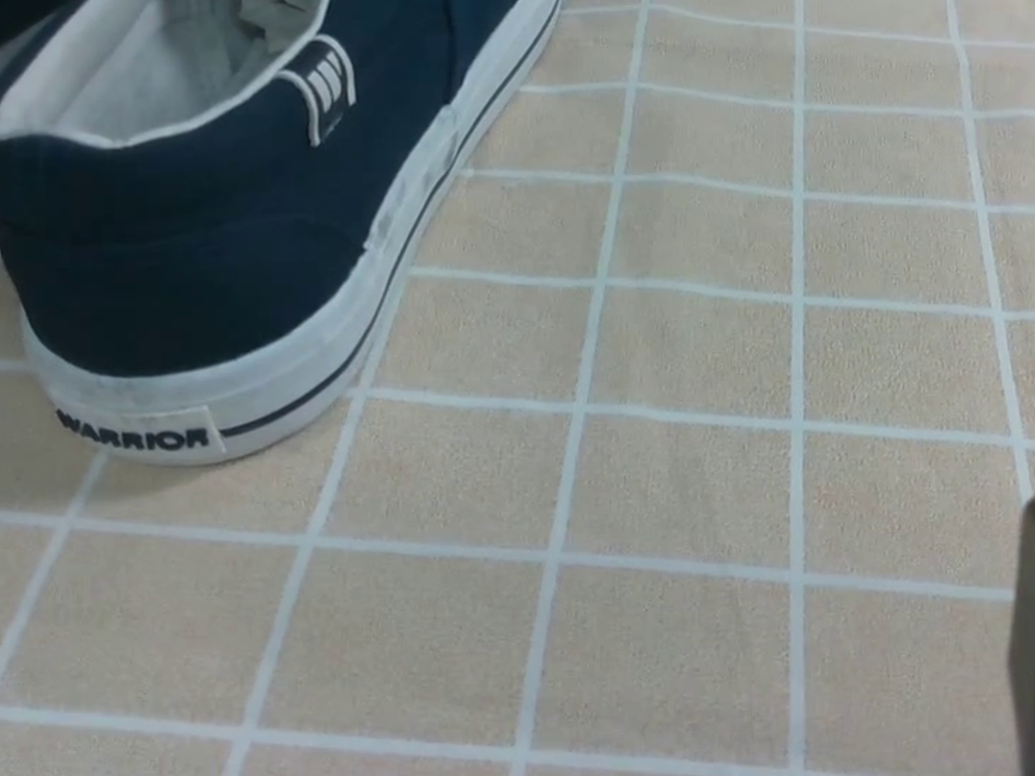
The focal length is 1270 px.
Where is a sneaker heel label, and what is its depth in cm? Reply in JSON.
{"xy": [176, 433], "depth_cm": 25.3}
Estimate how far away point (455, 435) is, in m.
0.27
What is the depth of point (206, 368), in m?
0.25
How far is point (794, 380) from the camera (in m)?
0.28
